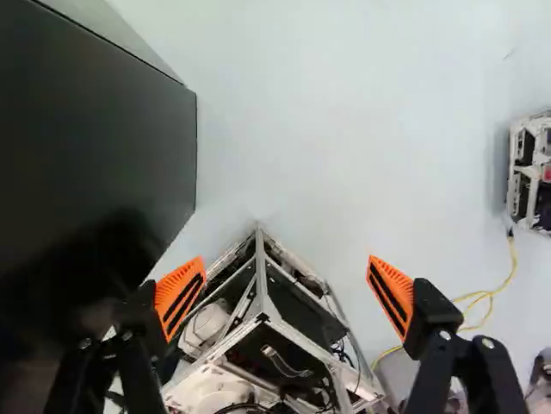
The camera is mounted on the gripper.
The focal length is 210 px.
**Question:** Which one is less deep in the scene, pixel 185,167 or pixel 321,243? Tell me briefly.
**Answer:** Pixel 185,167 is closer to the camera.

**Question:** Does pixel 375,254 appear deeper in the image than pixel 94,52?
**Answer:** Yes.

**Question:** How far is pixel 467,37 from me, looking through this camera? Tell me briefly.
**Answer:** Approximately 791 mm.

